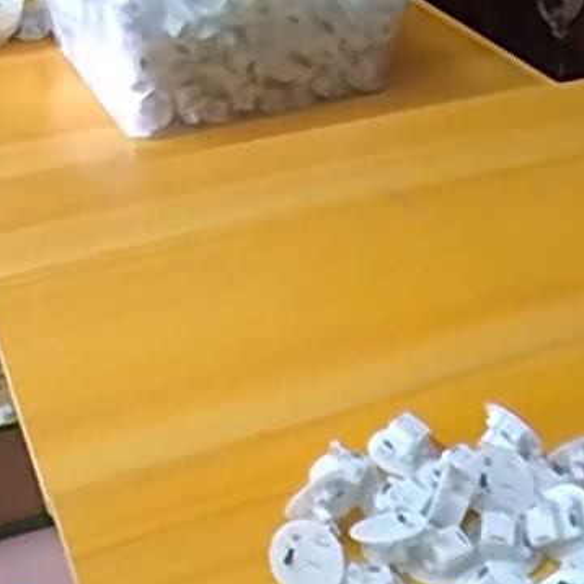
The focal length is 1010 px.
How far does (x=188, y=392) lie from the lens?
55.0 centimetres

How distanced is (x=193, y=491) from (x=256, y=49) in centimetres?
47.4

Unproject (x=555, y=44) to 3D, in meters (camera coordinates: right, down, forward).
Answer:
(0.272, -0.255, 1.048)

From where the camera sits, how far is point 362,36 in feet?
2.944

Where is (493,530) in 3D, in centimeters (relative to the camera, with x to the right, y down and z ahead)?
(8.7, 10.4, 43.9)

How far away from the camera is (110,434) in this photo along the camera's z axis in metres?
0.514

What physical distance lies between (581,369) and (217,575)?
0.816 feet

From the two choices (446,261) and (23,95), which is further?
(23,95)

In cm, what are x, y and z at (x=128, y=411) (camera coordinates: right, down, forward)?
(-8.6, 6.3, 53.0)

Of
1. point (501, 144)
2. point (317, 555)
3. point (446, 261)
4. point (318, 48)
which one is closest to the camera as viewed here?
point (317, 555)

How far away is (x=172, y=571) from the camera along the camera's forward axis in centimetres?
44.0

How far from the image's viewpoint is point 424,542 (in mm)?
430

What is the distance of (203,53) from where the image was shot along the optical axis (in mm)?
833

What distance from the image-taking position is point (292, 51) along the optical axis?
86.5 cm

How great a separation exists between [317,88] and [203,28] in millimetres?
133

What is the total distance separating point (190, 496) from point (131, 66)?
441 millimetres

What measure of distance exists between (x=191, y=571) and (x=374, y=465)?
101 millimetres

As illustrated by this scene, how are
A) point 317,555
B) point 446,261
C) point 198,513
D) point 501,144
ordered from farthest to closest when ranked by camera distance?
point 501,144 > point 446,261 > point 198,513 > point 317,555

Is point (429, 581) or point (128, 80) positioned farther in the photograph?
point (128, 80)

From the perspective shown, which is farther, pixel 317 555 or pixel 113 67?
pixel 113 67

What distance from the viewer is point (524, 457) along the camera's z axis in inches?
18.22

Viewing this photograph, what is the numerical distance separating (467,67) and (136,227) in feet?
1.473

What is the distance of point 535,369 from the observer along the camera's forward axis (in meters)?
0.568
